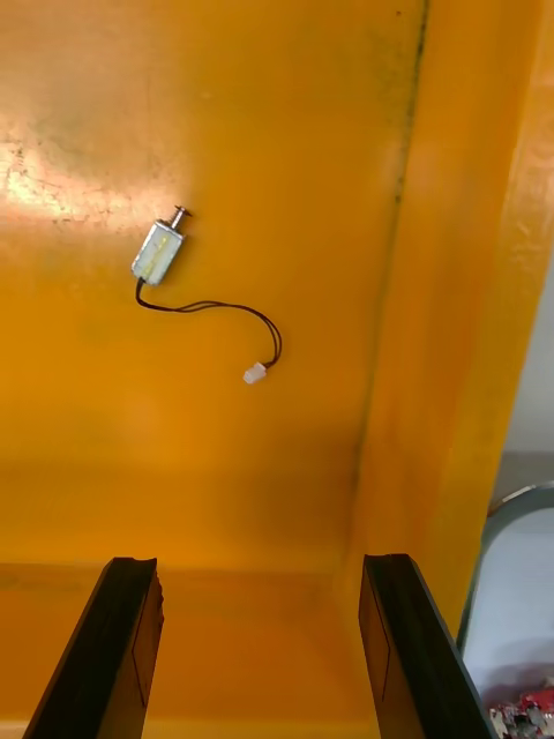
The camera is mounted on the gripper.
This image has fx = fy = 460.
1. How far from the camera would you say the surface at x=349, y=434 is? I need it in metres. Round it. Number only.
0.20
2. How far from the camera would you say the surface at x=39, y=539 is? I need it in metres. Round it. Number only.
0.21
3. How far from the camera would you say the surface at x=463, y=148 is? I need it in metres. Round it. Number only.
0.13
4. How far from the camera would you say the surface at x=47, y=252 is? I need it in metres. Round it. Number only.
0.17
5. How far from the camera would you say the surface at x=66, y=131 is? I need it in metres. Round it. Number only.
0.16
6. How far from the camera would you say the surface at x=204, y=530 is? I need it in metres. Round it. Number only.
0.21
